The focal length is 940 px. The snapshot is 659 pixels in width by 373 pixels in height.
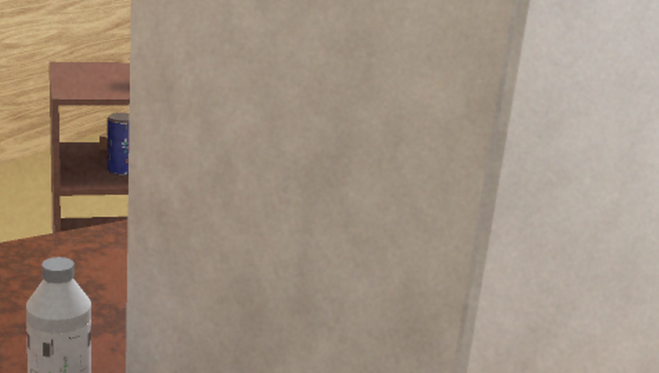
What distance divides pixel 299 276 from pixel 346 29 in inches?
6.74

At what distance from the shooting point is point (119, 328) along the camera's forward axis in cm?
105.9

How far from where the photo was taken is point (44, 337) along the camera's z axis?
0.871m

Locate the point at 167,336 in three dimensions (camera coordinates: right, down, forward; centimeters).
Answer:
(-14.3, 13.3, 82.3)

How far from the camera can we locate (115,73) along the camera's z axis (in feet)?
6.602

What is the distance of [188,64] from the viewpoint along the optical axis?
72.1 cm

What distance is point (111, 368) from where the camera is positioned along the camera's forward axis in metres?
0.979

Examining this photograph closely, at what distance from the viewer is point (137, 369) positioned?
0.896m

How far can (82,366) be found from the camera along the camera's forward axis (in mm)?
899

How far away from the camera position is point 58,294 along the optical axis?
2.853 feet

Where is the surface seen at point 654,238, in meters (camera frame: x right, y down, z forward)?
(0.182, 0.029, 0.555)

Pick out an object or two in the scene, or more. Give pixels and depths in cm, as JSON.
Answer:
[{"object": "bottle", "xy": [58, 339], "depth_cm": 87.2}]
